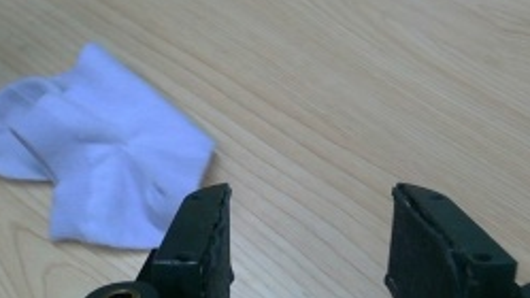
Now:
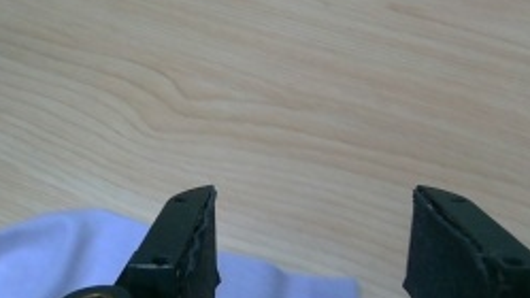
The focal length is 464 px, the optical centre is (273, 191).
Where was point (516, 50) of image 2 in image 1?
out of view
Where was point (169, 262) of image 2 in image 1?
on the gripper
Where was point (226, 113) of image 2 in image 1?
out of view
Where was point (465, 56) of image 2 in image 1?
out of view
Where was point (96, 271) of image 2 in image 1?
out of view
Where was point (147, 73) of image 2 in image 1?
hidden
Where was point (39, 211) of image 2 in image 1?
out of view
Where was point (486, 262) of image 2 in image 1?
on the gripper
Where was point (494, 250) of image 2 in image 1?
on the gripper
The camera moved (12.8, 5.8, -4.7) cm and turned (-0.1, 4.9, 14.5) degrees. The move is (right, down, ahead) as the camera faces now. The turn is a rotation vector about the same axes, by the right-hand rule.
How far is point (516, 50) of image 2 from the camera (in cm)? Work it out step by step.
Match in image 1: out of view, so can't triangulate
Depth by eye ≈ 23.3 cm
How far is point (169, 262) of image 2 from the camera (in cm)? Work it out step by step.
Match in image 1: it moves with the camera, so can't triangulate
Depth by eye ≈ 7.2 cm
